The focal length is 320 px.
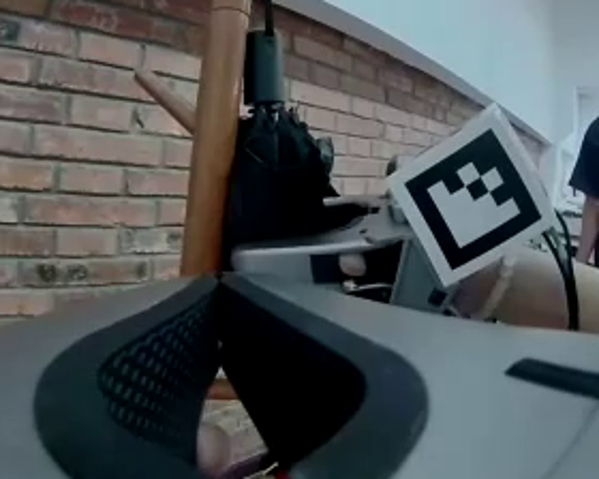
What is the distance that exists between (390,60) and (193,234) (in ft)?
3.281

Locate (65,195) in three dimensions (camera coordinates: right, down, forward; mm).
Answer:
(-379, -49, 443)

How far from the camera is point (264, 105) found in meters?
0.222

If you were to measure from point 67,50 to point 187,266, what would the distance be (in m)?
0.434

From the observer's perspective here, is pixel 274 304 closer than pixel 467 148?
Yes

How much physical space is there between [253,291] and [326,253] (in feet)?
0.385

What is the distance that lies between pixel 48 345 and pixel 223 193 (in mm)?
171

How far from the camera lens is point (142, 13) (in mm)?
419

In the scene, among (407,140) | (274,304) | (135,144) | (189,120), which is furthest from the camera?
(407,140)

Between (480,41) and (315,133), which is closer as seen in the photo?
(315,133)

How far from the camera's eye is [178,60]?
0.498m

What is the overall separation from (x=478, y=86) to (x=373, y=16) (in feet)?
2.480

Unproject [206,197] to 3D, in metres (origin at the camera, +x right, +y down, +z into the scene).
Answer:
(-0.064, -0.027, 0.219)

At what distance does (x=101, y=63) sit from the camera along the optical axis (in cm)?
40.6

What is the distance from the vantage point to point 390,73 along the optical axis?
0.975 m

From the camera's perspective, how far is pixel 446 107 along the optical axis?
1.320m

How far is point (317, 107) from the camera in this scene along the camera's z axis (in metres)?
0.779

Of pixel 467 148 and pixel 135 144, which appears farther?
pixel 135 144

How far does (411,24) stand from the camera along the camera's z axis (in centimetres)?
75.6

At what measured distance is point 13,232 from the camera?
15.87 inches

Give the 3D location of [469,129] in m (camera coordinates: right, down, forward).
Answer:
(0.095, -0.053, 0.168)

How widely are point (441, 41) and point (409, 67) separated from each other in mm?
168

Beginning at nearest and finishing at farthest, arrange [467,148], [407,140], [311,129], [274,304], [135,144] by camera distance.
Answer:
1. [274,304]
2. [467,148]
3. [135,144]
4. [311,129]
5. [407,140]
